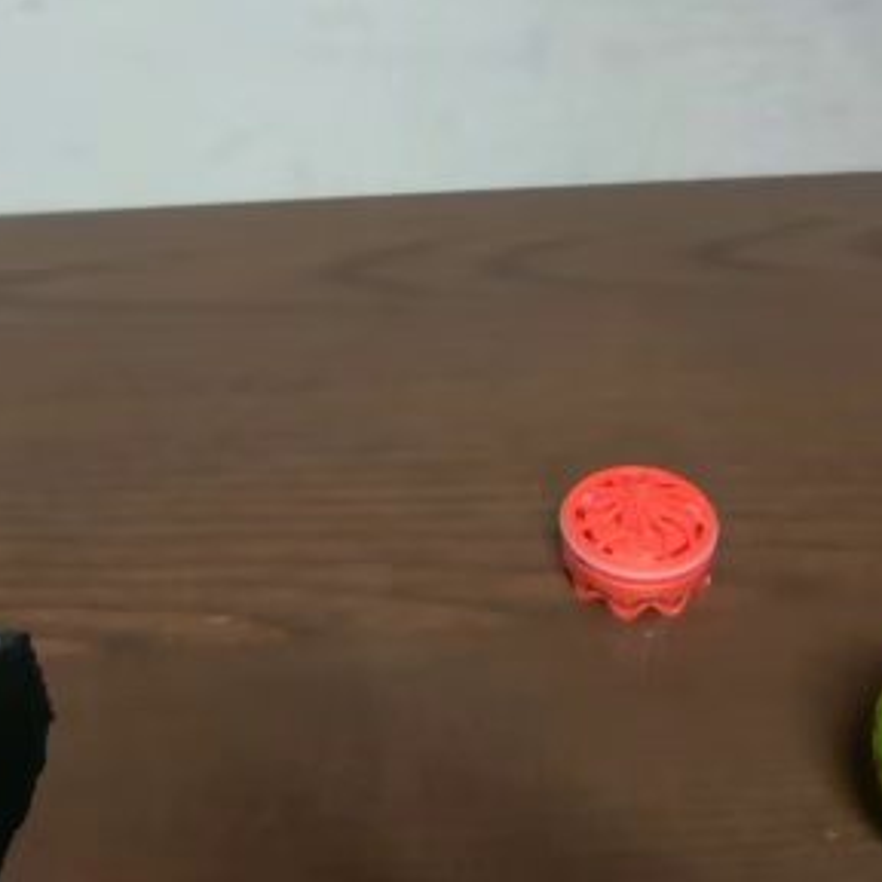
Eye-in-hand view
A gripper closing on the orange disc at (635,516) needs an opening of about 0.05 meters.
